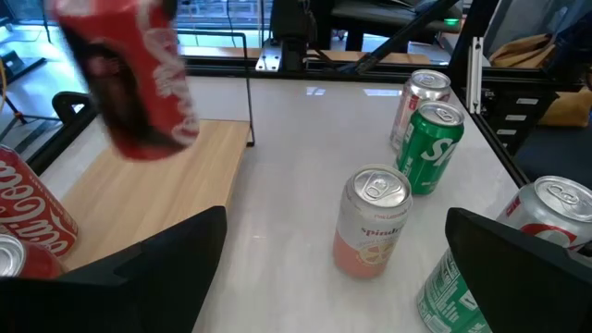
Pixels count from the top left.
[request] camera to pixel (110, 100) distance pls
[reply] 18.3 centimetres
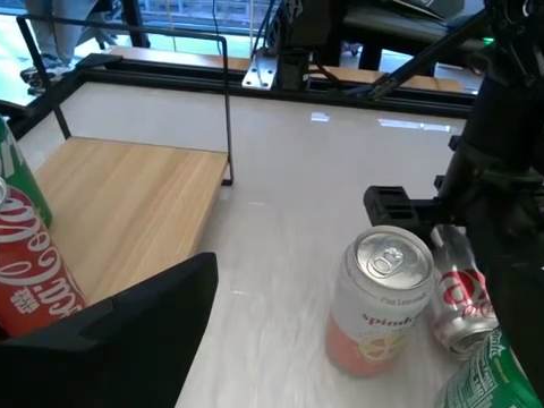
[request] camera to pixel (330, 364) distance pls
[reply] 30.3 centimetres
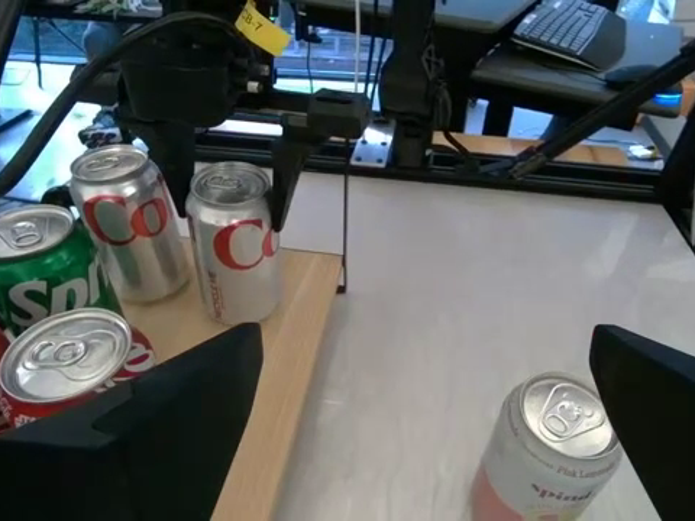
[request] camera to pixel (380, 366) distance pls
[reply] 41.3 centimetres
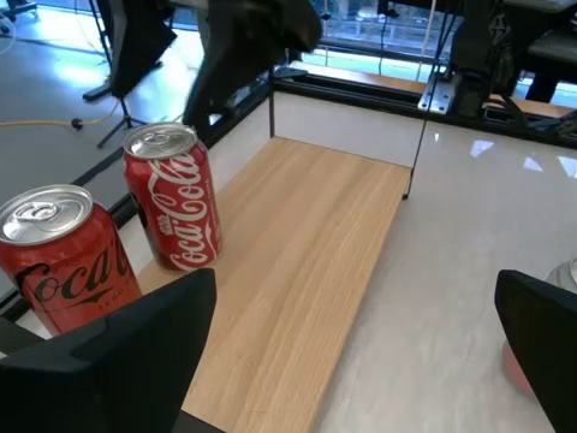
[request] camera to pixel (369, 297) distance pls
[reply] 39.4 centimetres
